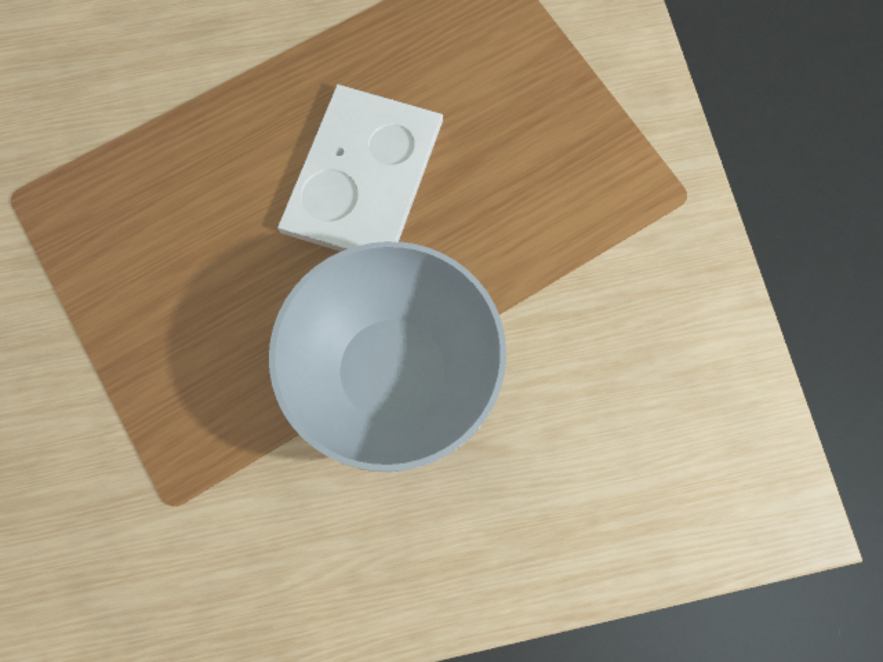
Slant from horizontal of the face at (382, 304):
33°
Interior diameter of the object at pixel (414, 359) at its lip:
17 centimeters
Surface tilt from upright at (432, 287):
41°
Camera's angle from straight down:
17°
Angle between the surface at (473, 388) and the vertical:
45°
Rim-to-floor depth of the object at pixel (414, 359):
6 centimeters
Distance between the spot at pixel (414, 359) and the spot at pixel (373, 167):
18 centimeters
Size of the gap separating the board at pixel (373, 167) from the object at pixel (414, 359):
2 centimeters
